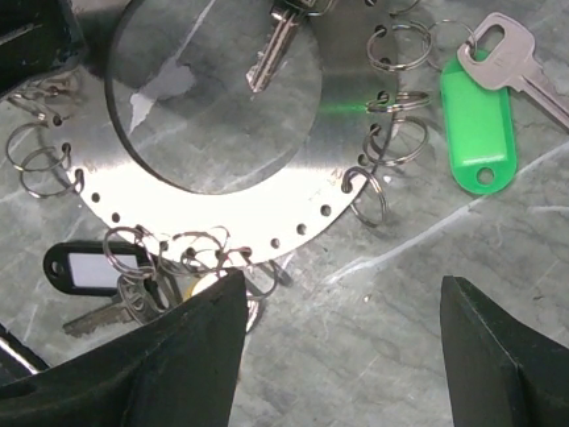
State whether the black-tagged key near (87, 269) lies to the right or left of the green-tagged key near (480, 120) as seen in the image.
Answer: left
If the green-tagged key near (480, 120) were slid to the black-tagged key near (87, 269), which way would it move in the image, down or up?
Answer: down
